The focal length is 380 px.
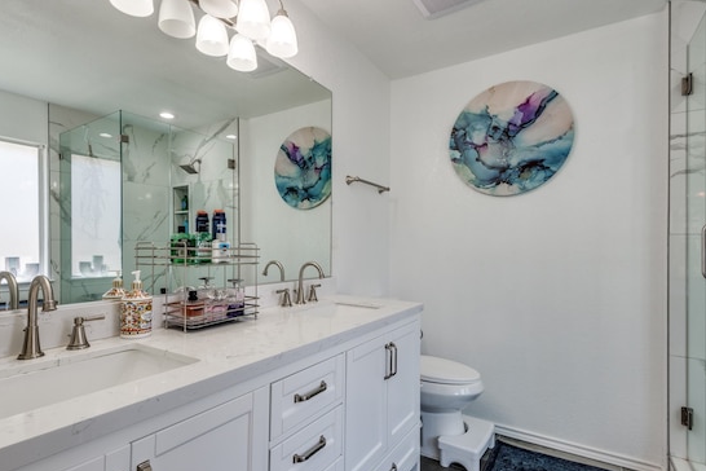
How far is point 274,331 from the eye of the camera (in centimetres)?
119

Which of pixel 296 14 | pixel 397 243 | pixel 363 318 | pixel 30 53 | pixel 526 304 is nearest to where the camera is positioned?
pixel 30 53

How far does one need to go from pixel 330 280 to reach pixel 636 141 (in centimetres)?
173

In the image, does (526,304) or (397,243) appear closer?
(526,304)

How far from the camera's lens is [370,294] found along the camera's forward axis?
2426mm

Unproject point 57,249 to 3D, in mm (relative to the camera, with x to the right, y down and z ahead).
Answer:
(-800, 37, 990)

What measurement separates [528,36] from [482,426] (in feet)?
7.17

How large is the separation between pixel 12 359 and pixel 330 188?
1486 millimetres

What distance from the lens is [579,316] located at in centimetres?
207

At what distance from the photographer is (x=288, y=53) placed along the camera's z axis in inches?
62.7

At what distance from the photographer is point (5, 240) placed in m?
0.89

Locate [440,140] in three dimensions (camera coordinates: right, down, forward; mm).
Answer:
(569, -620, 2508)

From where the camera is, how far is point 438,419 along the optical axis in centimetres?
200

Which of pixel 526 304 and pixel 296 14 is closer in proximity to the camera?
pixel 296 14

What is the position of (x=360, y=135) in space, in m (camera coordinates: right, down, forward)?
(0.04, -0.62, 2.35)

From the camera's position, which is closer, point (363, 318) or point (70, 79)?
point (70, 79)

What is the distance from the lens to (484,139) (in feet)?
7.67

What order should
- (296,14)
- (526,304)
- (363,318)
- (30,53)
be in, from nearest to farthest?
1. (30,53)
2. (363,318)
3. (296,14)
4. (526,304)

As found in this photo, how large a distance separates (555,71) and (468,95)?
0.48m

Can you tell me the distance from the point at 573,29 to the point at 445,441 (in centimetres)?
229

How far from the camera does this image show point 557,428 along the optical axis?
6.88 feet

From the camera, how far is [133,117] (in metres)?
1.18

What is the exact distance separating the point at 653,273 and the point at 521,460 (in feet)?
3.81
